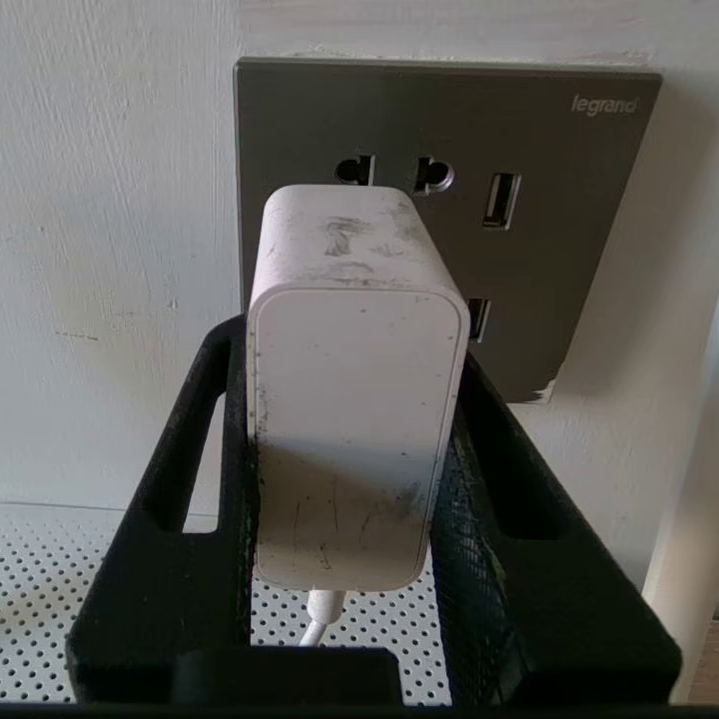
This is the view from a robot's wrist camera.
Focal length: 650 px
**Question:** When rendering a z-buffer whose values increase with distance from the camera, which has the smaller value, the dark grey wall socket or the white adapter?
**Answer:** The white adapter

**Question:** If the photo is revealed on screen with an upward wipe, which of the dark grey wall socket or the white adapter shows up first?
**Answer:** The white adapter

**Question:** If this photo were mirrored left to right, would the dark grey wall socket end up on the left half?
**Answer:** Yes

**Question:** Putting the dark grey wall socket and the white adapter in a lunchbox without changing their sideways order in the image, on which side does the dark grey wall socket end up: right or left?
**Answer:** Right

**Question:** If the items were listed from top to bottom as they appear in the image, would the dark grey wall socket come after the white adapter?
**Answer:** No

